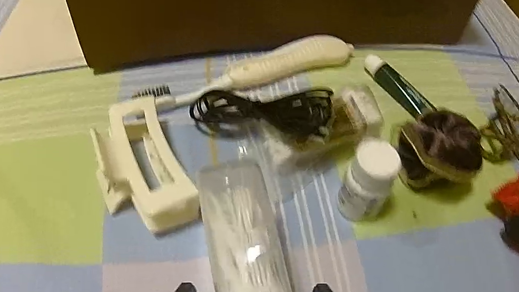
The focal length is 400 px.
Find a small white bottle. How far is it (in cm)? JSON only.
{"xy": [373, 171], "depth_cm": 18.4}
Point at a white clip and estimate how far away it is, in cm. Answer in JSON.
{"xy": [165, 206], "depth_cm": 19.5}
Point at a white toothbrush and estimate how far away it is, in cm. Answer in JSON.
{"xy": [303, 54], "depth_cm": 27.3}
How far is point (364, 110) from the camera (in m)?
0.23
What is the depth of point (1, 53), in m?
0.28
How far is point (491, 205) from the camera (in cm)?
23.3
